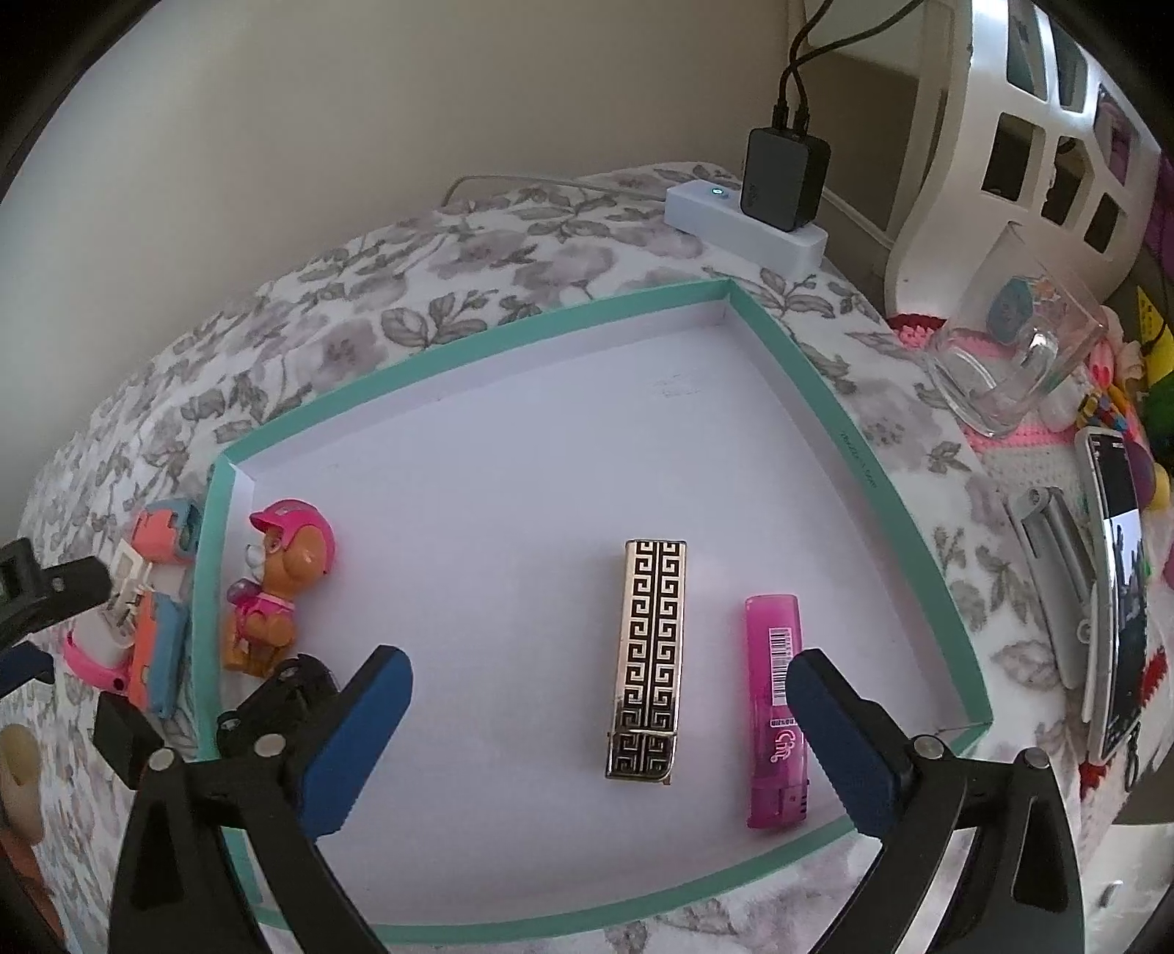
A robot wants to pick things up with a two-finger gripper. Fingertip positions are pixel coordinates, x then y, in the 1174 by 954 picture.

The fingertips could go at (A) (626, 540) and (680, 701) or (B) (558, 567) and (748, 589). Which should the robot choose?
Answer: B

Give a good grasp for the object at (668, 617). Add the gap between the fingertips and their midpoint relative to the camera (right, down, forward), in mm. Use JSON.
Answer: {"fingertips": [[586, 658], [711, 666]], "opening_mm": 42, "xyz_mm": [18, 49, 146]}

